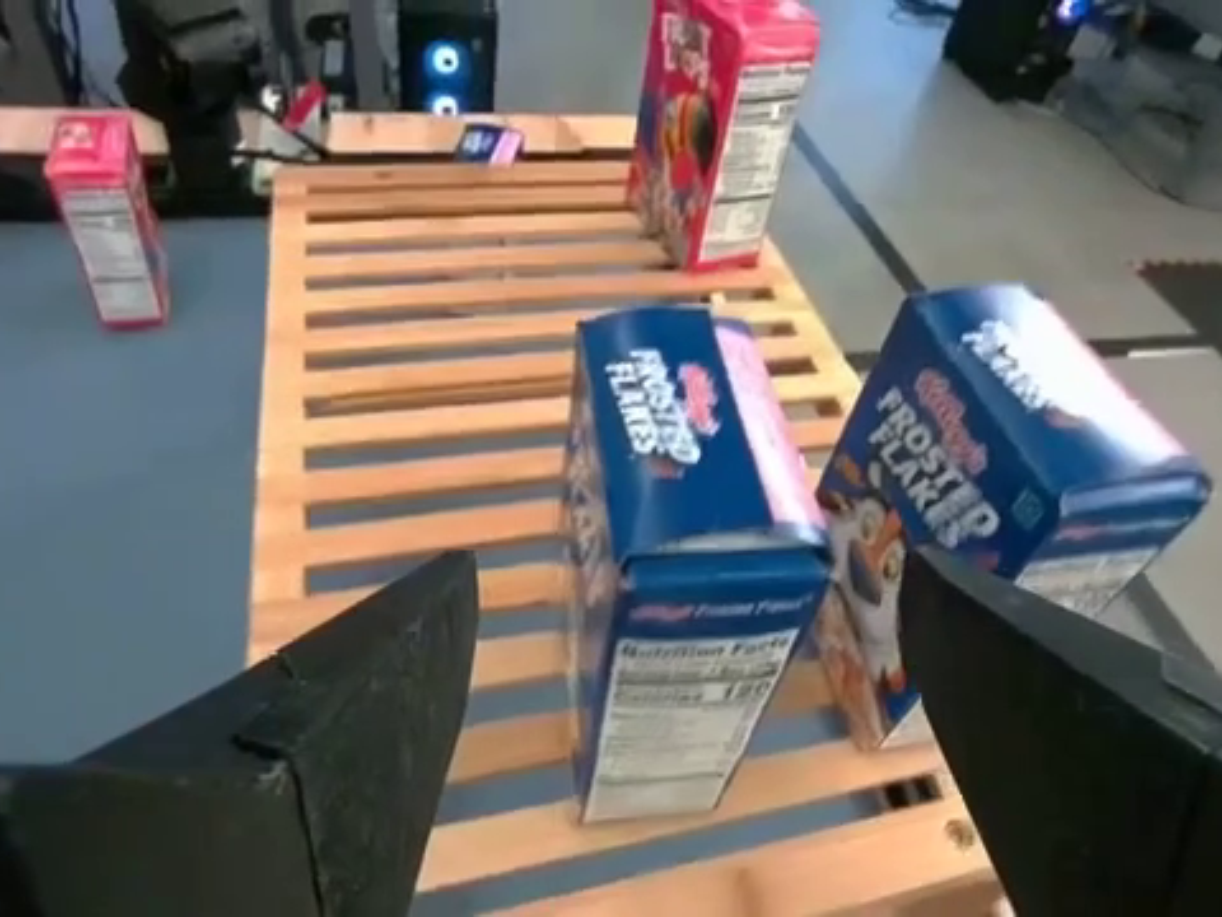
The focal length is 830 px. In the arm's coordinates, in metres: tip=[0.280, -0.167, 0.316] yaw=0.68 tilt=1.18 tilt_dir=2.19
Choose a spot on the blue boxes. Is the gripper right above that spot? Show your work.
Blue boxes: pixel (675, 551)
Where the gripper would land: below the picture
Gap right in the picture ≈ 0.001 m
Gap up in the picture ≈ 0.026 m
Picture right, in the arm's axes = (cos(yaw), sin(yaw)) = (cos(0.68), sin(0.68)) = (0.778, 0.629)
Picture up, in the arm's axes = (-sin(yaw), cos(yaw)) = (-0.629, 0.778)
Move = gap right · picture right + gap up · picture up = 0.001 · (0.778, 0.629) + 0.026 · (-0.629, 0.778) = (-0.016, 0.021) m
Target = tip + move = (0.280, -0.167) + (-0.016, 0.021) = (0.264, -0.146) m
Distance to move = √((-0.016)² + 0.021²) = 0.026 m
Lined up (within 0.02 m)? 0.026 ≥ 0.02, so no
